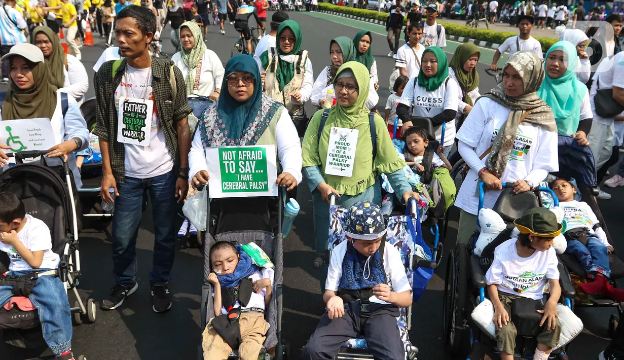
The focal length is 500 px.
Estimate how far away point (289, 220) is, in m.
3.45
